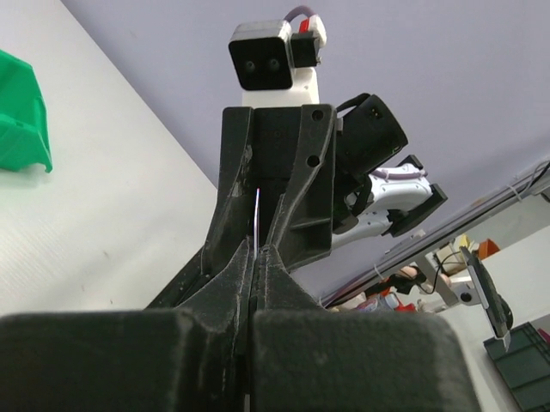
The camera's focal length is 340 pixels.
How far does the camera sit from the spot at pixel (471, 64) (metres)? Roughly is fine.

about 0.64 m

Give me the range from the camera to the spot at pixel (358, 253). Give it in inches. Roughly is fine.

about 33 in

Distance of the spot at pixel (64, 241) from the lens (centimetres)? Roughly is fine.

about 40 cm

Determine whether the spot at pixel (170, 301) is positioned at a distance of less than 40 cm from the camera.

no

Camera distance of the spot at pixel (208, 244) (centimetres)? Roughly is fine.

about 18 cm

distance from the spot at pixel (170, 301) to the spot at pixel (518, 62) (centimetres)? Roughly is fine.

about 74 cm

